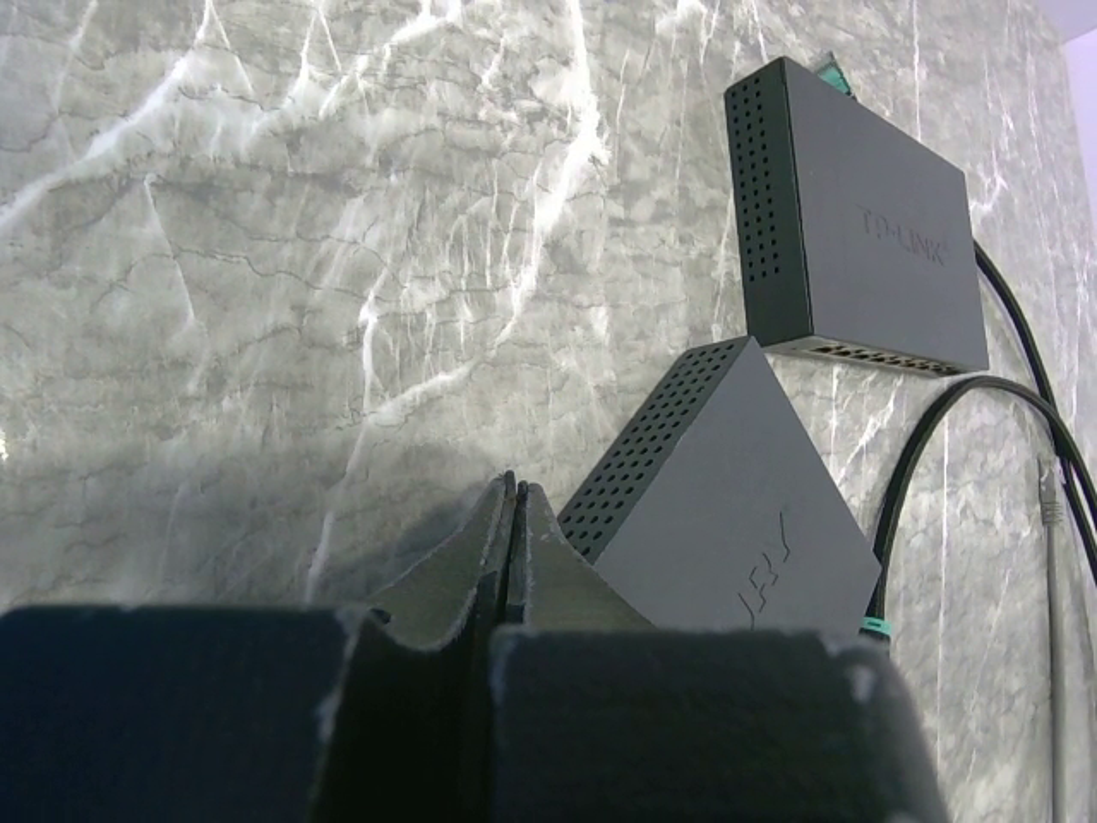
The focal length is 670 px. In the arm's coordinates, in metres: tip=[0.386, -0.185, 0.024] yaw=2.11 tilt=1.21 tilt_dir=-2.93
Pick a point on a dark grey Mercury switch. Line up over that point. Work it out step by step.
Dark grey Mercury switch: at (710, 515)
Where the gripper would land: (482, 499)
Gap right in the picture ≈ 0.053 m
Gap up in the picture ≈ -0.003 m
Picture right, in the arm's axes = (cos(yaw), sin(yaw)) = (cos(2.11), sin(2.11)) = (-0.513, 0.858)
Picture up, in the arm's axes = (-sin(yaw), cos(yaw)) = (-0.858, -0.513)
Move = gap right × picture right + gap up × picture up = 0.053 × (-0.513, 0.858) + (-0.003) × (-0.858, -0.513) = (-0.025, 0.047) m
Goal = tip + move = (0.386, -0.185) + (-0.025, 0.047) = (0.361, -0.138) m
Distance to move = √((-0.025)² + 0.047²) = 0.053 m
Lined up before moving (within 0.02 m)? 0.053 ≥ 0.02, so no
